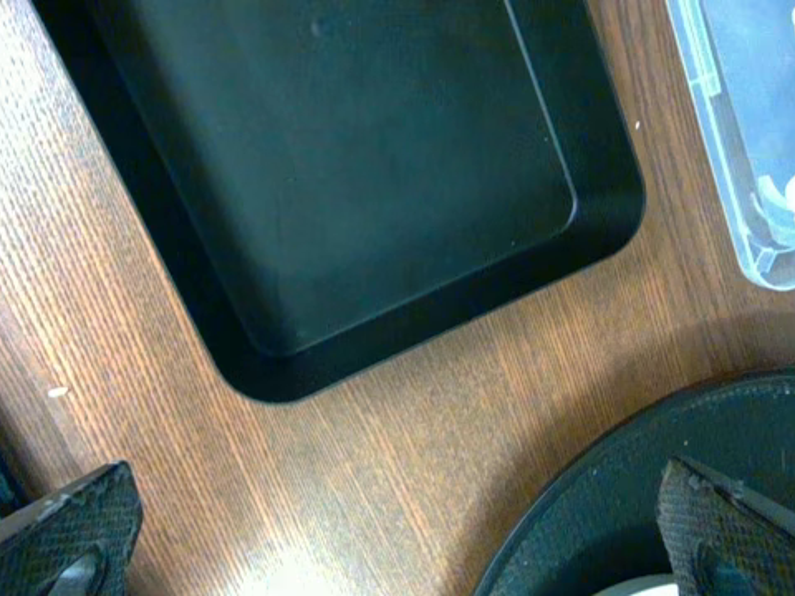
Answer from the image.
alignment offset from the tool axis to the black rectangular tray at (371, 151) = 15 mm to the left, 26 mm up
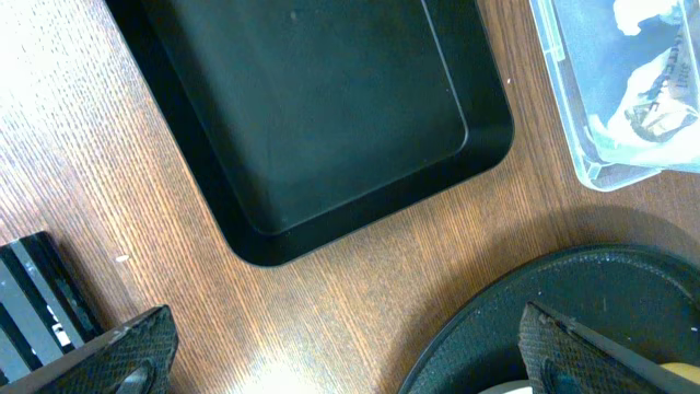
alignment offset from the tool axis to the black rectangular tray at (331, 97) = 13 mm to the left, 27 mm up
